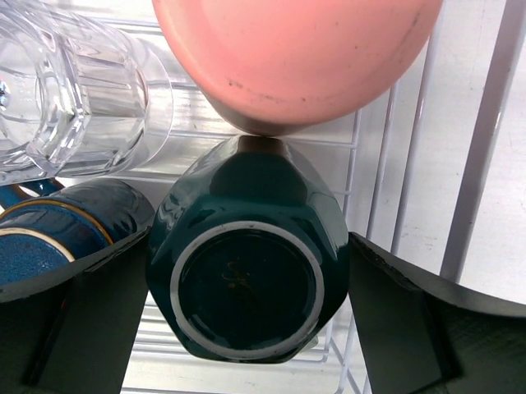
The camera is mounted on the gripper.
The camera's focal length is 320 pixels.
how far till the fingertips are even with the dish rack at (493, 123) About 0.005 m.
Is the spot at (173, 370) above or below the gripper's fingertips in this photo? Below.
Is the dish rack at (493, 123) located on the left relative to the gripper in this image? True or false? False.
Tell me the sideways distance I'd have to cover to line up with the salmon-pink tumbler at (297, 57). 0.013 m right.
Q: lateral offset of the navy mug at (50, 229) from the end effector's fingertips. 0.083 m left.
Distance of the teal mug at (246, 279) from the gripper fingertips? About 0.054 m.
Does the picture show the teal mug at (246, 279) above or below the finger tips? Below.
